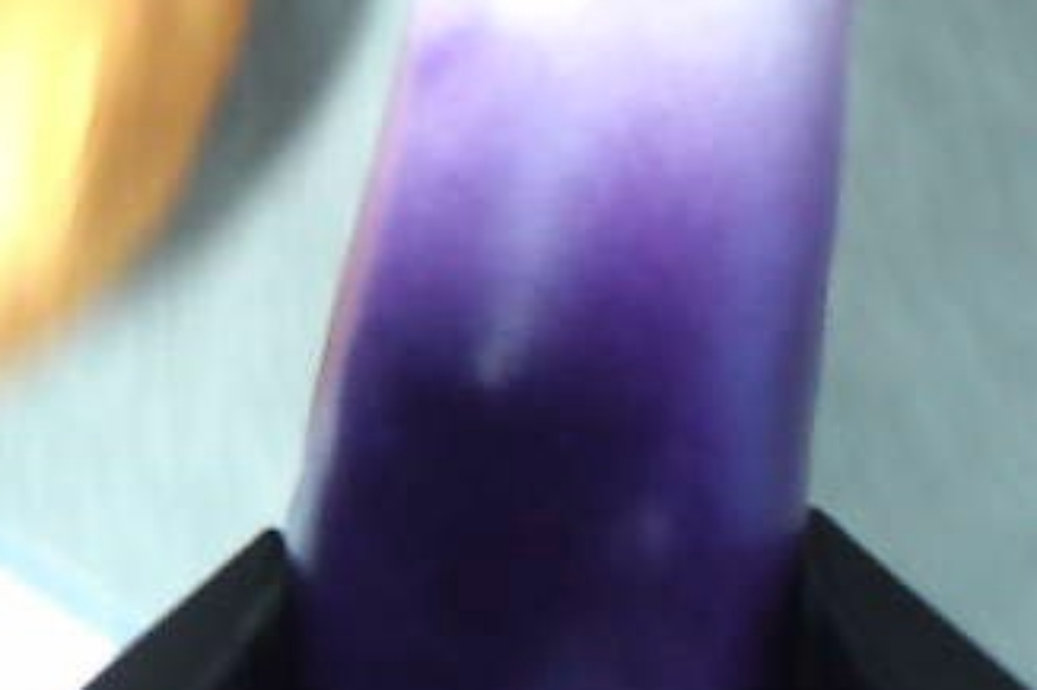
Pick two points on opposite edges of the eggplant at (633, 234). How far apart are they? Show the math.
Actual size ≈ 3.3 cm
Edge pixels: (364, 216), (827, 247)
Size in the image = sqrt((827 - 364)^2 + (247 - 216)^2) = 464 px
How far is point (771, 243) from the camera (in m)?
0.098
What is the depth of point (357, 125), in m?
0.213
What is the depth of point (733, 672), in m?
0.095
